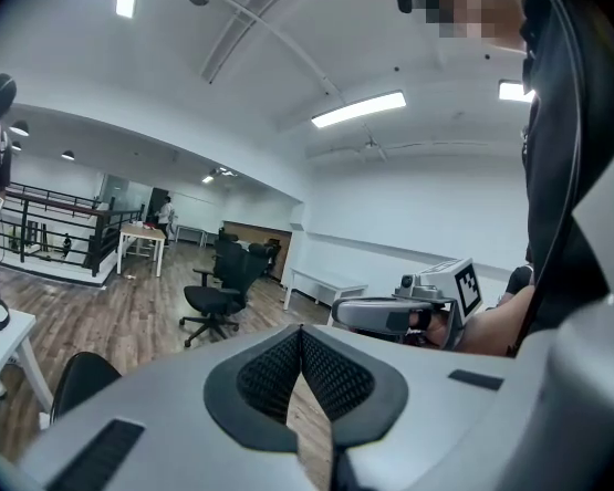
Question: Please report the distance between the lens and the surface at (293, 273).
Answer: 278.2 centimeters

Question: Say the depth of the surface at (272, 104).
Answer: 230.8 centimeters

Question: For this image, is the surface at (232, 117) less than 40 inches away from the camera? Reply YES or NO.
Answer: NO

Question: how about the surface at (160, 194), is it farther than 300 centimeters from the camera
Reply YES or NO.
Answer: YES

